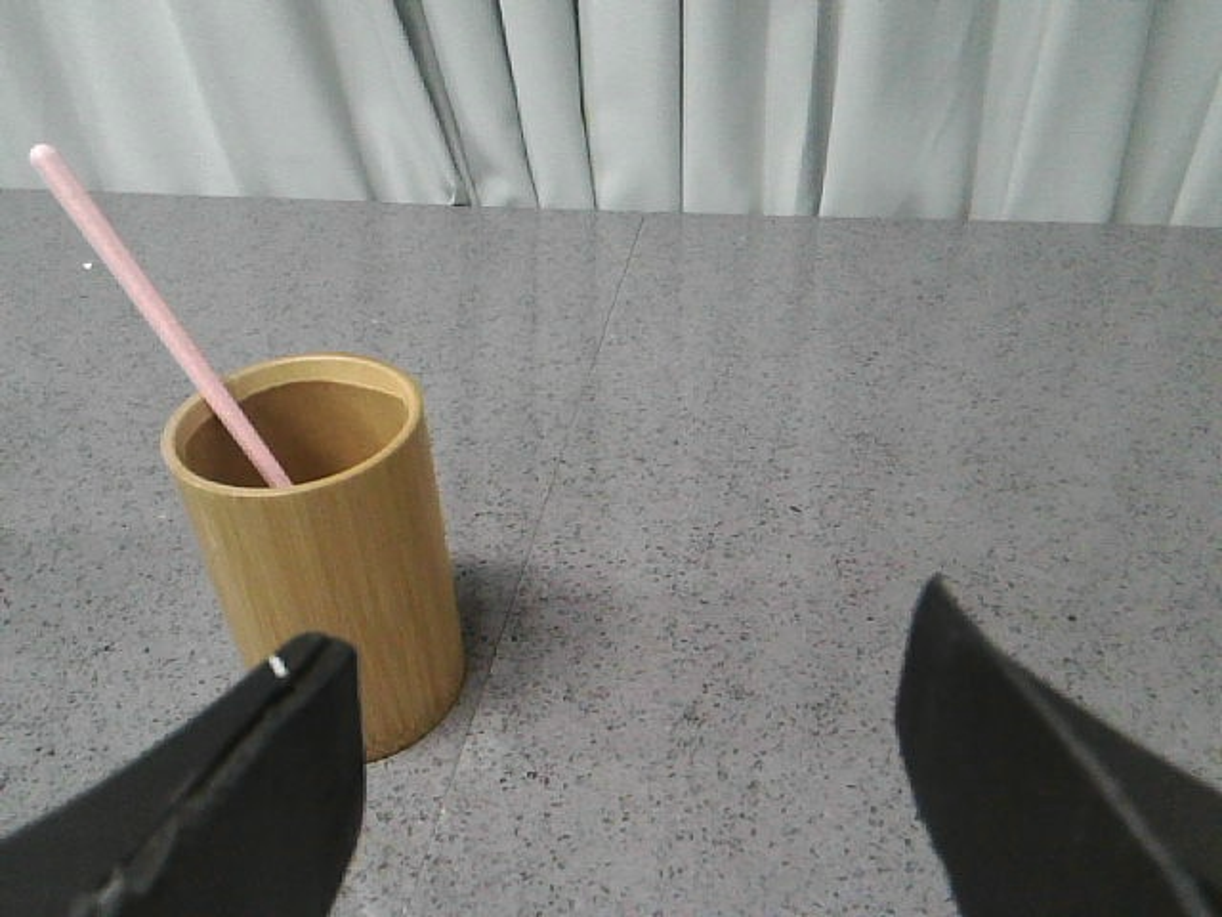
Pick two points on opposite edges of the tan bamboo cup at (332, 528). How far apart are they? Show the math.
Physical span: about 15.1 cm
Opposite edges: (267, 362), (415, 740)
Span in the image = sqrt((415 - 267)^2 + (740 - 362)^2) = 406 px
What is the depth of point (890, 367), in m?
0.564
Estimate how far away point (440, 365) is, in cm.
58.5
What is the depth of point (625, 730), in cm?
36.1
